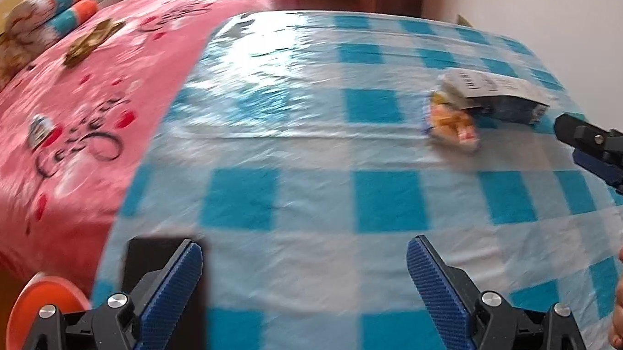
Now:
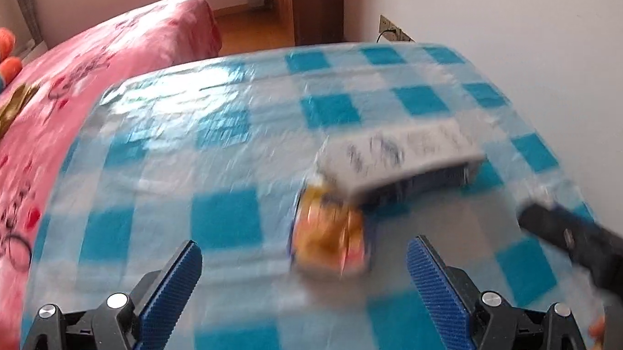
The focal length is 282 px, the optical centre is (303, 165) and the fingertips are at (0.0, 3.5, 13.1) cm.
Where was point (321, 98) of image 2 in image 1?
[431, 51]
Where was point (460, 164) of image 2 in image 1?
[532, 102]
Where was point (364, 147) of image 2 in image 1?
[472, 76]
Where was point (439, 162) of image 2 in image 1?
[520, 96]
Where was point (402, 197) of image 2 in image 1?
[496, 113]
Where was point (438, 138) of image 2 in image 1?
[517, 85]
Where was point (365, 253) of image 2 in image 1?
[475, 136]
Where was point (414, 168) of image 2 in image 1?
[504, 94]
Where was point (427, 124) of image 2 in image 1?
[510, 77]
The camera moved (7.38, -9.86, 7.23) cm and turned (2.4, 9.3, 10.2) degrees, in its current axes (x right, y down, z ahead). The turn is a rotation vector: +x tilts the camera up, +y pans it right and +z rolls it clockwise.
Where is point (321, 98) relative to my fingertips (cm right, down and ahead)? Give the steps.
Same point in image 1: (431, 51)
Lens distortion: too large to triangulate
Depth by eye ≈ 30.9 cm
Right of the camera = (x − centre x) × depth ÷ focal length = (321 − 303) × 30.9 ÷ 282 = 2.0 cm
Down from the camera = (y − centre y) × depth ÷ focal length = (98 − 165) × 30.9 ÷ 282 = -7.3 cm
From the fingertips = (right, down, depth) − fingertips = (2.0, -7.3, 30.9) − (0.0, 3.5, 13.1) = (2.0, -10.8, 17.8) cm
Would closing now pinch that exact spot? no
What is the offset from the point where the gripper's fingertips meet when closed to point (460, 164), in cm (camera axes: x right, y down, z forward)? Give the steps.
Same point in image 1: (532, 102)
Lens distortion: too large to triangulate
Depth by eye ≈ 20.4 cm
Right of the camera ≈ 12.8 cm
Down from the camera ≈ 0.0 cm
From the fingertips = (right, down, depth) − fingertips = (12.8, 0.0, 20.4) − (0.0, 3.5, 13.1) = (12.8, -3.5, 7.3) cm
Would closing now pinch that exact spot? no
